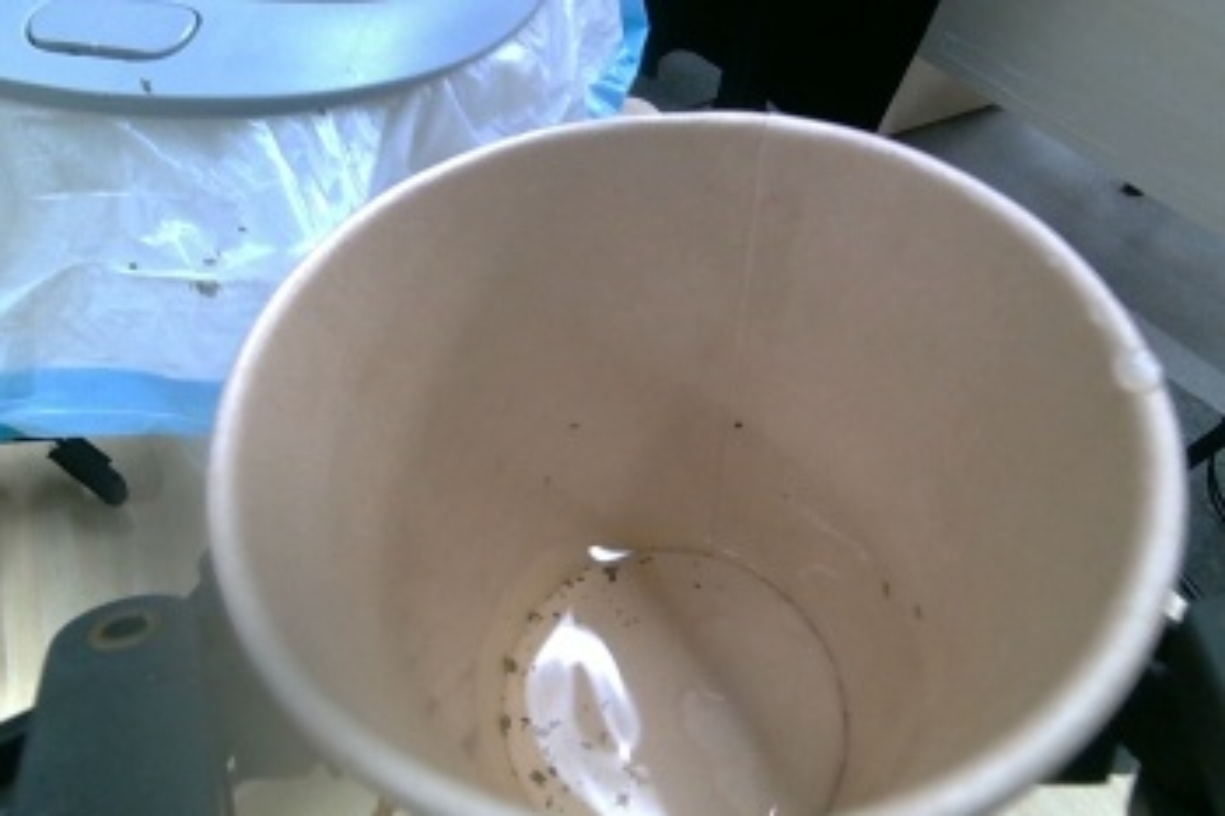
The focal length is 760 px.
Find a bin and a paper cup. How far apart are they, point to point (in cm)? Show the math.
Bin: pixel (215, 54), depth ≈ 17.8 cm
Paper cup: pixel (705, 436), depth ≈ 16.0 cm
Difference in the image plane ≈ 14.3 cm
Depth difference = 17.8 - 16.0 = 1.8 cm
Straight-line distance = √(difference in the image plane² + depth difference²) = √(14.3² + 1.8²) = 14.4 cm
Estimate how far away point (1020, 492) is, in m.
0.09
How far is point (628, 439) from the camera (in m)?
0.16
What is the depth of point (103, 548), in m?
0.37
